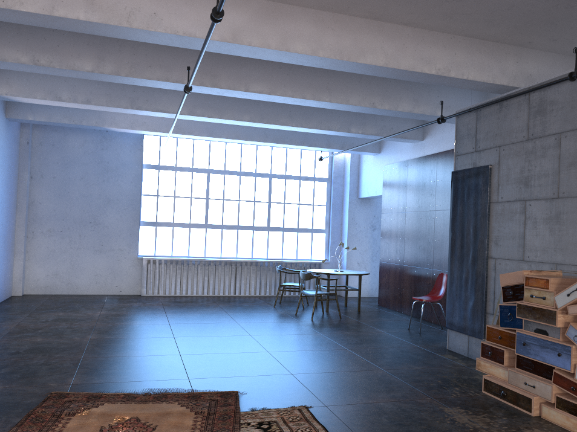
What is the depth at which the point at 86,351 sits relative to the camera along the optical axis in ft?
21.7

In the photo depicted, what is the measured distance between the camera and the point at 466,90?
27.6 feet

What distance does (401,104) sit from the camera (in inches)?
319

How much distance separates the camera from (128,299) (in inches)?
453

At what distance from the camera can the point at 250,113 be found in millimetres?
9504

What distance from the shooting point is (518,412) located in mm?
4722

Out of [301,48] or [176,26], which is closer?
[176,26]

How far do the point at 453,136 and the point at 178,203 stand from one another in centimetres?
656

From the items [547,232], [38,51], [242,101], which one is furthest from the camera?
[242,101]

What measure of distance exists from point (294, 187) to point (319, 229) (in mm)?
1264

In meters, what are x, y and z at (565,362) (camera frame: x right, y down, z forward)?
(2.34, 1.24, 4.38)

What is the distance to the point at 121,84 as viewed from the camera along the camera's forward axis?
29.3 feet

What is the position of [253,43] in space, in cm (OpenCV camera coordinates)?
(-36, -179, 563)

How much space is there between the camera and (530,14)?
220 inches

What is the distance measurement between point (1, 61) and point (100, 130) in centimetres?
560

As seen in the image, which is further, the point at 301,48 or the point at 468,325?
the point at 468,325

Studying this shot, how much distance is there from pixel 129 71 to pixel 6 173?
489 cm

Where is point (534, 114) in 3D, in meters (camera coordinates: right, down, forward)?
(2.79, -1.16, 5.97)

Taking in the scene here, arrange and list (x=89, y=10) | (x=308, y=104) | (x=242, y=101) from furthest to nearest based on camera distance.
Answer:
(x=242, y=101), (x=308, y=104), (x=89, y=10)

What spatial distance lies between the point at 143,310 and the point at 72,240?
308cm

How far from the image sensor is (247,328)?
8.53 meters

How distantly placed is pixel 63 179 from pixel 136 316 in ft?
14.2

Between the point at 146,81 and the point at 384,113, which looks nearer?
the point at 146,81
